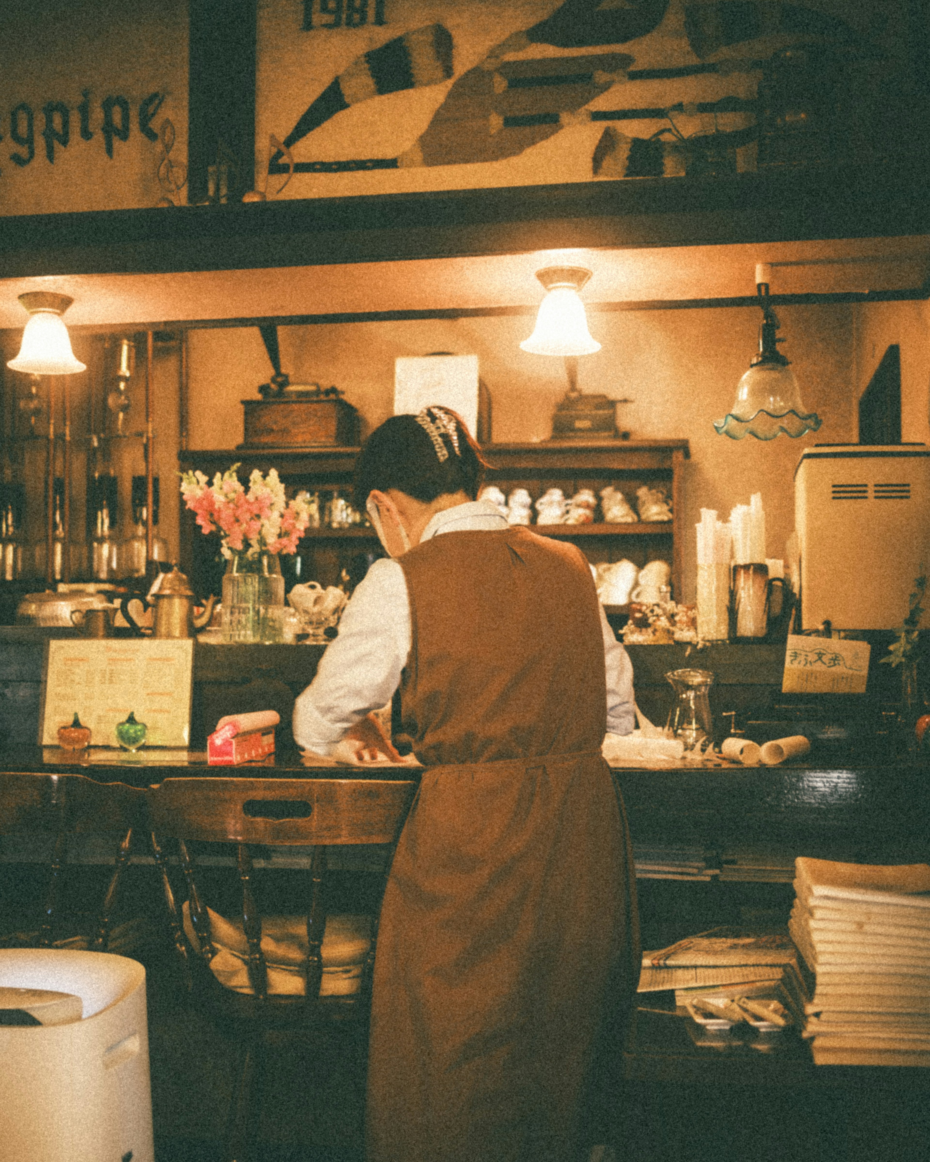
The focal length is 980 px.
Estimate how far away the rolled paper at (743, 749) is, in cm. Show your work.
Edge pixels: (720, 746), (761, 756)
Real size ≈ 8.8 cm
Apparent size = sqrt((761 - 720)^2 + (756 - 746)^2) = 42 px
Distance from the camera = focal length * real size / apparent size = 980 * 8.8 / 42 = 205.3 cm
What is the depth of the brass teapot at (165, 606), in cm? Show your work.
Edge pixels: (120, 607), (215, 598)
Real size ≈ 27.3 cm
Apparent size = sqrt((215 - 120)^2 + (607 - 598)^2) = 95 px
Distance from the camera = focal length * real size / apparent size = 980 * 27.3 / 95 = 281.6 cm
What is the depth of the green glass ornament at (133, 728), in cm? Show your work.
Edge pixels: (120, 746), (144, 723)
Real size ≈ 8.4 cm
Apparent size = sqrt((144 - 120)^2 + (746 - 723)^2) = 33 px
Distance from the camera = focal length * real size / apparent size = 980 * 8.4 / 33 = 249.5 cm
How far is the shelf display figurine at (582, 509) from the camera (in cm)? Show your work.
Edge pixels: (582, 488), (582, 524)
Real size ≈ 17.1 cm
Apparent size = 524 - 488 = 36 px
Distance from the camera = focal length * real size / apparent size = 980 * 17.1 / 36 = 465.5 cm
